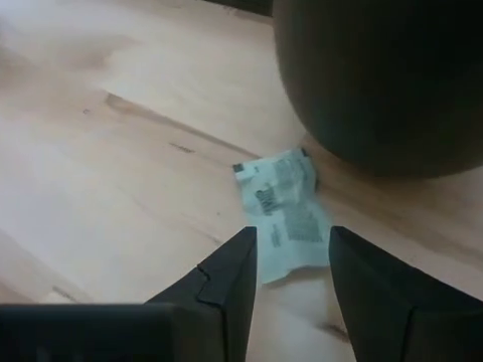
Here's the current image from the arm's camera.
Left/right offset of the light green sachet at (276, 179) with respect to the end effector?
left by 0.2 inches
Quick one: in the hand's frame, is the light green sachet at (276, 179) up or down from the tool line, and how far?
up by 0.2 inches
Estimate depth: the light green sachet at (276, 179).
approx. 5.8 inches
